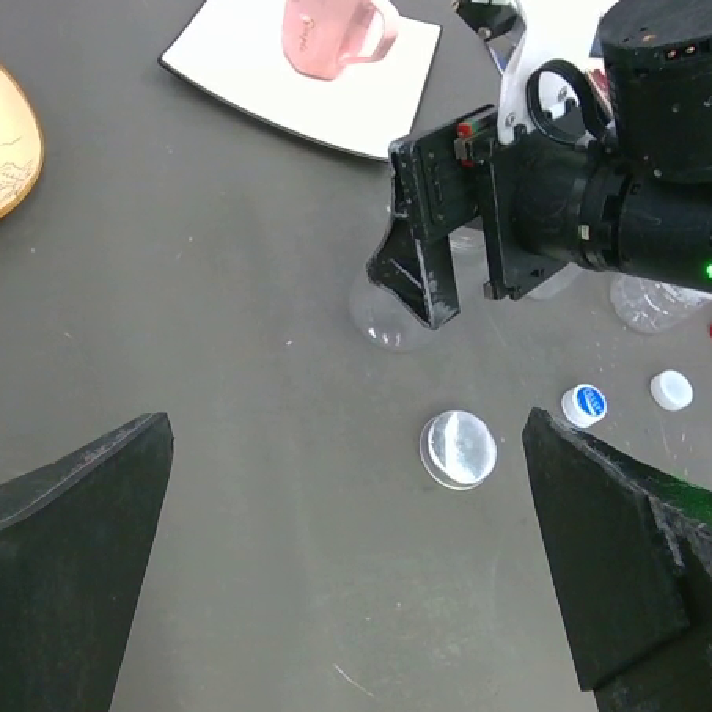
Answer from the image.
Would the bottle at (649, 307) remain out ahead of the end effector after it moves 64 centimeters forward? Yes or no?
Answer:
no
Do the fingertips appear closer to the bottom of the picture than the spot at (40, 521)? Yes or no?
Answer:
no
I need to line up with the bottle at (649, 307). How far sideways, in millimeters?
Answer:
right: 253 millimeters
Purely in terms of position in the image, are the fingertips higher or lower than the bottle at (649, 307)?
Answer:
lower
